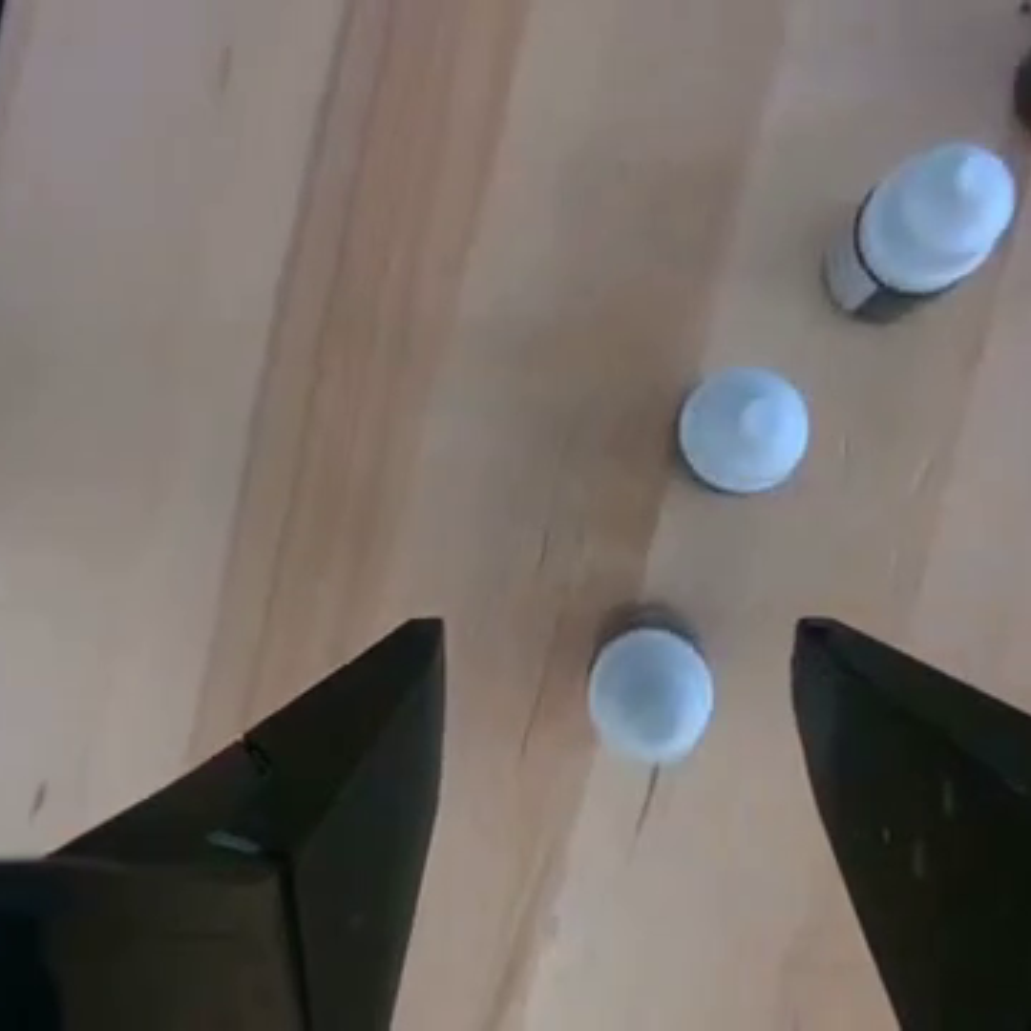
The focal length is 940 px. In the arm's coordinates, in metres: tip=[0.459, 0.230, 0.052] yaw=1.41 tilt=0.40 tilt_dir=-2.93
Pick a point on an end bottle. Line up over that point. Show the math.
End bottle: at (648, 688)
Spot straight below the gripper: (653, 651)
Error right in the picture: about -0.001 m
Error up in the picture: about -0.005 m
Picture right, in the arm's axes = (cos(yaw), sin(yaw)) = (cos(1.41), sin(1.41)) = (0.160, 0.987)
Picture up, in the arm's axes = (-sin(yaw), cos(yaw)) = (-0.987, 0.160)
Move = error right * picture right + error up * picture up = -0.001 * (0.160, 0.987) + (-0.005) * (-0.987, 0.160) = (0.005, -0.002) m
Goal = tip + move = (0.459, 0.230) + (0.005, -0.002) = (0.464, 0.228) m
Length of the move = sqrt(0.005^2 + (-0.002)^2) = 0.005 m
Lined up before moving (within 0.02 m)? 0.005 < 0.02, so yes
